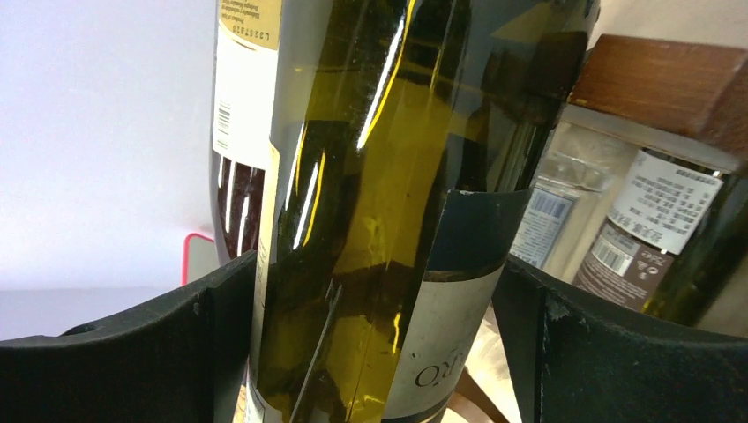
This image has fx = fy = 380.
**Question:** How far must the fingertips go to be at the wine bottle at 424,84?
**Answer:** 89 millimeters

